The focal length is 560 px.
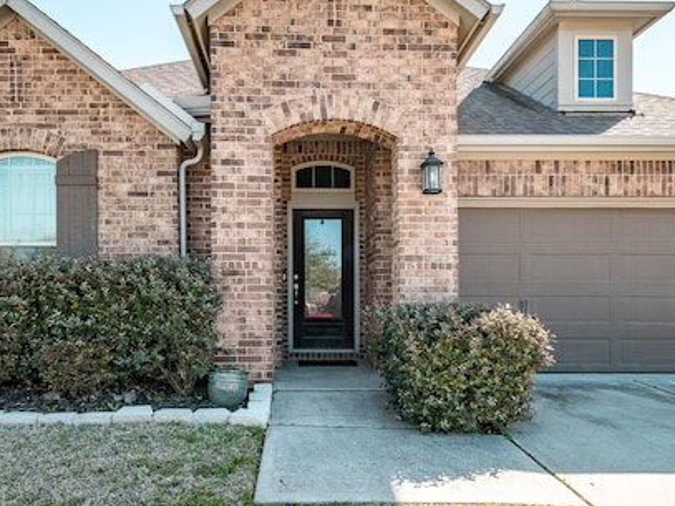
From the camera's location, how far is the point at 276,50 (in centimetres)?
660

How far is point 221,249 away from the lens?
6597 millimetres

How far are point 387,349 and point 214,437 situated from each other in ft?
6.30

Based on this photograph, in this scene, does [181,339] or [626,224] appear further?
[626,224]

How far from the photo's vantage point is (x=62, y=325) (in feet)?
19.5

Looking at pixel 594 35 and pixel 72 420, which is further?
pixel 594 35

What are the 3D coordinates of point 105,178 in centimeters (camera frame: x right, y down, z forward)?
(-282, -91, 701)

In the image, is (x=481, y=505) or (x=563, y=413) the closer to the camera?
(x=481, y=505)

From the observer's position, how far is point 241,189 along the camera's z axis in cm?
660

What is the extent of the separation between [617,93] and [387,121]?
4779 millimetres

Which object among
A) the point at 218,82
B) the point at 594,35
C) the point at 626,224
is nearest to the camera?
the point at 218,82

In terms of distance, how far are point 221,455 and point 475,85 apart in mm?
8847

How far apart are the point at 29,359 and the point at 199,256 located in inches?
84.3

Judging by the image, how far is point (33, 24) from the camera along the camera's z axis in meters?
6.83

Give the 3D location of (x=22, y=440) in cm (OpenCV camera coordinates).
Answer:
(-268, 160, 491)

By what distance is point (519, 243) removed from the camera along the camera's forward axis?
7.79 m

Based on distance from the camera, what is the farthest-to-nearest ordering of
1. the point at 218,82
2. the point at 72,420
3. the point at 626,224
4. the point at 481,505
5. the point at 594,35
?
the point at 594,35 → the point at 626,224 → the point at 218,82 → the point at 72,420 → the point at 481,505

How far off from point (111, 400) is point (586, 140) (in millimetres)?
6509

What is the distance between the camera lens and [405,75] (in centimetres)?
664

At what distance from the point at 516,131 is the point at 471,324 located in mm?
3444

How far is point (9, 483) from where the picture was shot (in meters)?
4.02

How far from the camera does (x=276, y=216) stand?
8425 millimetres

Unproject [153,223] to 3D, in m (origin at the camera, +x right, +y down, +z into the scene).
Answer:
(-2.25, -0.37, 7.01)
